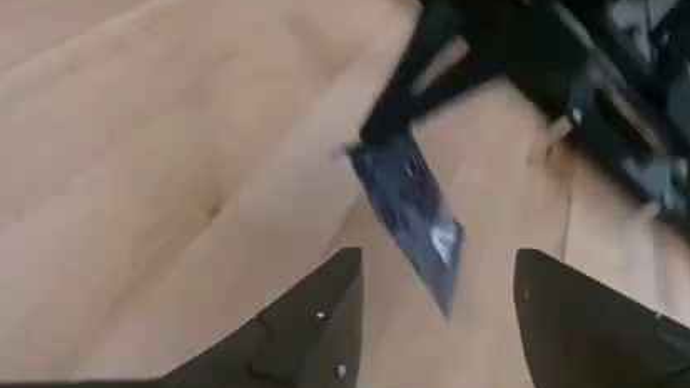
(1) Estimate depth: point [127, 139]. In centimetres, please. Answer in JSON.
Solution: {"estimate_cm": 22.3}
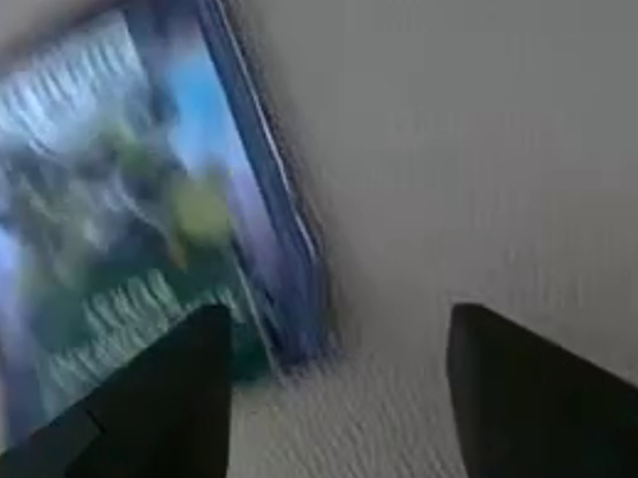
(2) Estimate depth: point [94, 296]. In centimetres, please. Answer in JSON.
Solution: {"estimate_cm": 13.5}
